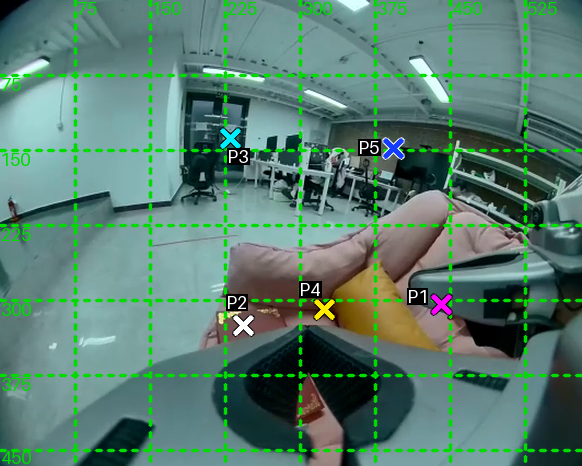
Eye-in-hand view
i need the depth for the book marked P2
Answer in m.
0.34 meters
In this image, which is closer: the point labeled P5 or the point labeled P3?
the point labeled P5
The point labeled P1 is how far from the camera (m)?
0.09 meters
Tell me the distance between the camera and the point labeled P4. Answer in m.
0.46 meters
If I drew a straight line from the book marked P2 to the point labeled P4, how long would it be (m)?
0.24 meters
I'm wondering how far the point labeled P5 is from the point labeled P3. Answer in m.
4.63 meters
